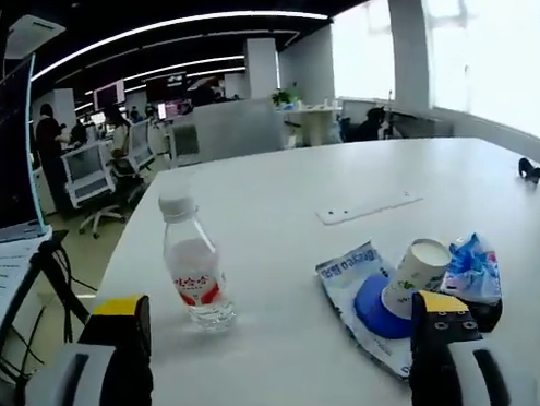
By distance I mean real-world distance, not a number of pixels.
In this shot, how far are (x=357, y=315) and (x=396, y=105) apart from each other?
10.722 ft

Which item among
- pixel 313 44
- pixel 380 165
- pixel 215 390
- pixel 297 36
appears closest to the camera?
pixel 215 390

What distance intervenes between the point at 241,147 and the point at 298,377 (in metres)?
1.103

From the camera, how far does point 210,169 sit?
0.832 meters

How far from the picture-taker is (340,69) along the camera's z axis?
368.4 cm

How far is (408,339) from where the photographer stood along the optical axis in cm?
19.5

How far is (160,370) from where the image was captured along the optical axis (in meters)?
0.191

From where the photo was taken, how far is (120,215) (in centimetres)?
228.4

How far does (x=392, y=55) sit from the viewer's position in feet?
8.000

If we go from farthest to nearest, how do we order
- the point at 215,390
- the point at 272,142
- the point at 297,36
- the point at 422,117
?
1. the point at 297,36
2. the point at 422,117
3. the point at 272,142
4. the point at 215,390

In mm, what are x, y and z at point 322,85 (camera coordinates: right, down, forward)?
(1107, -2489, 4375)

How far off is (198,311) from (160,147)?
3.597m

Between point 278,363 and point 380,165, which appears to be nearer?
point 278,363

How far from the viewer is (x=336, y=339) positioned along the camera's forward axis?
22.4 cm

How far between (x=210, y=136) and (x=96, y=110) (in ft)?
8.700

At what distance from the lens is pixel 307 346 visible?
221mm

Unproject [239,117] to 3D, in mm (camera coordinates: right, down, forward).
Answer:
(-161, -449, 1149)

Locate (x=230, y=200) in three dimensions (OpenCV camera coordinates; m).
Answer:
(-0.099, -0.007, 0.579)

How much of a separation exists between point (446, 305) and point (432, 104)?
3026 millimetres

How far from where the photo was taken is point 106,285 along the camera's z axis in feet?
1.026

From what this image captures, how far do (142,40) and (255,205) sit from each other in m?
5.252

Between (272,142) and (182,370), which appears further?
(272,142)

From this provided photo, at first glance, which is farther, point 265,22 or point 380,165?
point 265,22
